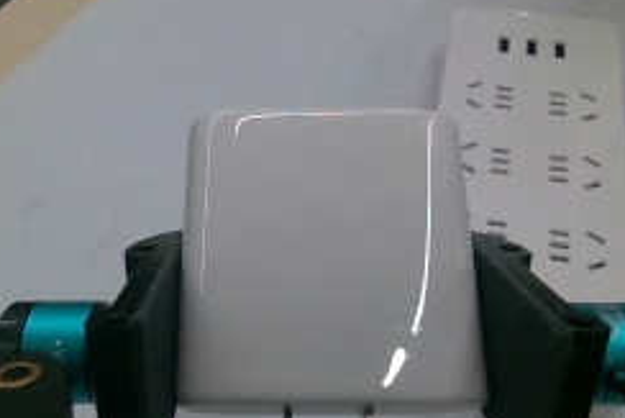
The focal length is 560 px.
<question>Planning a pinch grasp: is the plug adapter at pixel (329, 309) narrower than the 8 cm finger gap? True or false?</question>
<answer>True.</answer>
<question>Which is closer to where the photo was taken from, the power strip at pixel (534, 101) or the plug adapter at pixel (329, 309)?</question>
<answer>The plug adapter.</answer>
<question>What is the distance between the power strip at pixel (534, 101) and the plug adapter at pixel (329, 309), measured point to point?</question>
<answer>23.4 cm.</answer>
